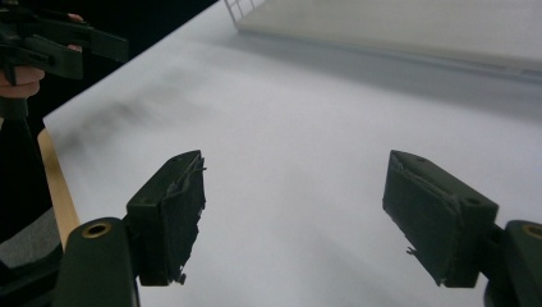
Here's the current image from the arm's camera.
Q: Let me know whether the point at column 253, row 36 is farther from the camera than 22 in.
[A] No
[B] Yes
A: [A] No
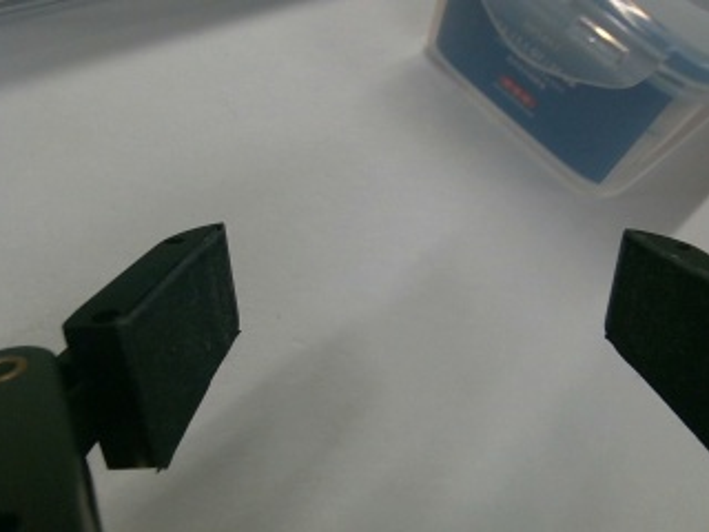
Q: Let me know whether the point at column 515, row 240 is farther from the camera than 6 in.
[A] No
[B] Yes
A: [B] Yes
